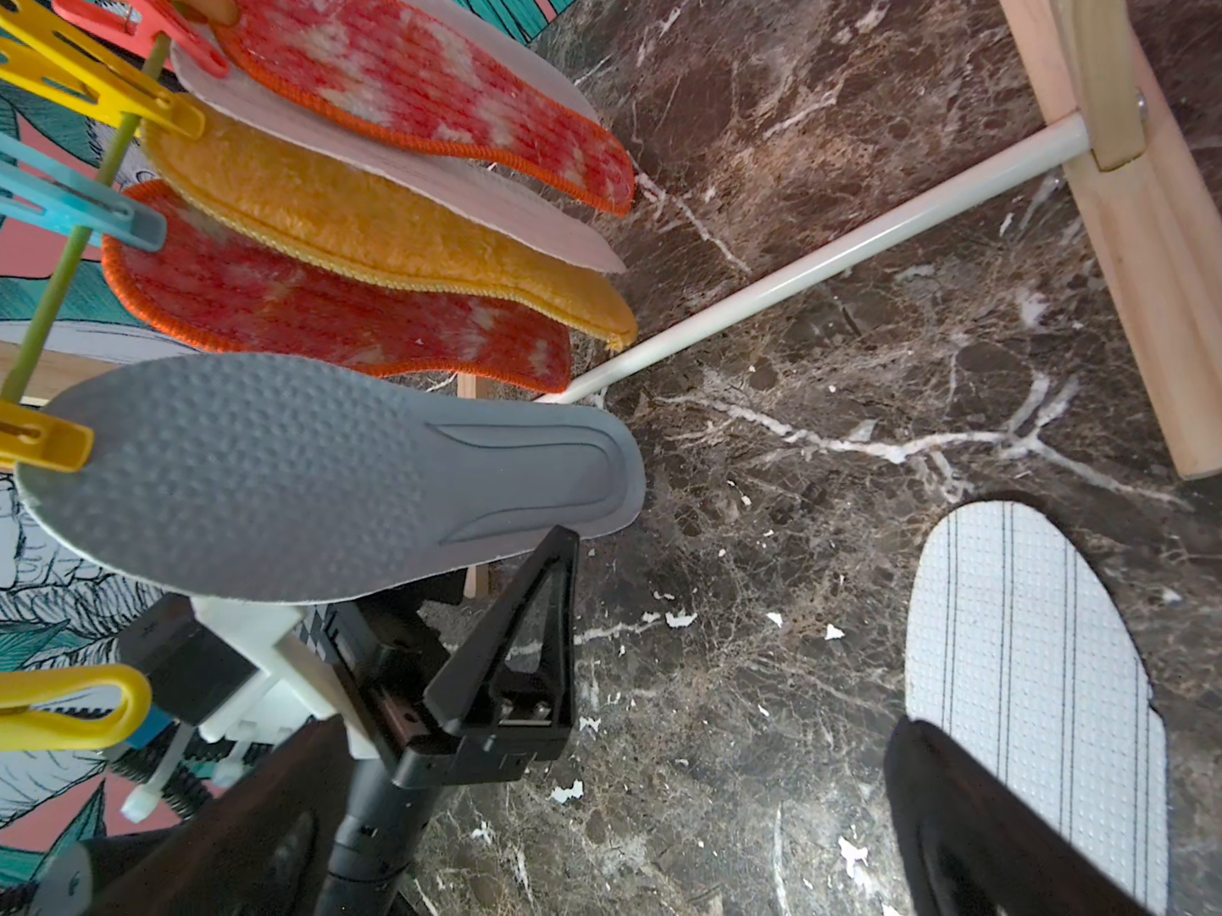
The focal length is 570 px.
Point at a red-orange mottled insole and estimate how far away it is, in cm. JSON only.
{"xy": [219, 292], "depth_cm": 20.4}
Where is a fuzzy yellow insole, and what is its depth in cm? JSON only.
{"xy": [333, 214], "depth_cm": 22.4}
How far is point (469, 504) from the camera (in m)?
0.238
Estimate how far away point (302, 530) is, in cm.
19.2
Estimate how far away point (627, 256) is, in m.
0.391
